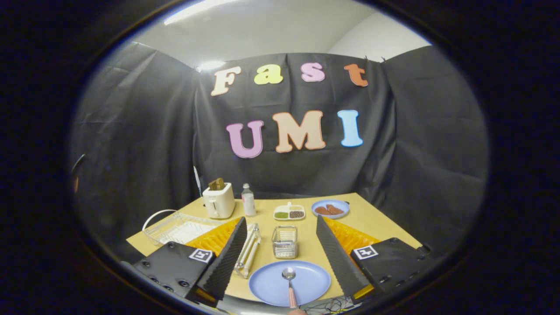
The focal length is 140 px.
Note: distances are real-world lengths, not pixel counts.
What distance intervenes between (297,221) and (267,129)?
2.395 feet

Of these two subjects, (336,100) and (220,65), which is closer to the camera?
(336,100)

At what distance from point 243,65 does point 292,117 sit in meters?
0.810

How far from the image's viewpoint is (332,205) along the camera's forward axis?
2.257 feet

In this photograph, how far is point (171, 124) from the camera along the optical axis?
2.792 ft

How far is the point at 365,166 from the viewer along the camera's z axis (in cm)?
88.5

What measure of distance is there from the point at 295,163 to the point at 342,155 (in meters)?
0.328

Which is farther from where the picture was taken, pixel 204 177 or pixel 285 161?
pixel 204 177

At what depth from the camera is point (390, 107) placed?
2.642 ft

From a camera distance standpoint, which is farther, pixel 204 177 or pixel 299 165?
pixel 204 177

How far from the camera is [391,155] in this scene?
2.685ft

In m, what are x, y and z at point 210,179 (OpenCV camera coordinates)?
(-0.620, 0.157, 1.117)

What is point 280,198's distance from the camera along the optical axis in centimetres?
103.2

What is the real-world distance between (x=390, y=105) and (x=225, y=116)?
135.2 centimetres

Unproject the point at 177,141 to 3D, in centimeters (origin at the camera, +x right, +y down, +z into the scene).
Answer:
(-85.8, -19.9, 92.5)

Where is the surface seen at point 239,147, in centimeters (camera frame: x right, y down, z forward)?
(-33.2, -13.6, 105.0)

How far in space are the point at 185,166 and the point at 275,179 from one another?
770mm

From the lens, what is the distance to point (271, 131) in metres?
0.998

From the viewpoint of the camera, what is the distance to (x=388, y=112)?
2.676ft

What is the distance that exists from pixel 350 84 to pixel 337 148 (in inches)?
24.27

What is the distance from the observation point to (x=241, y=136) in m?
1.041
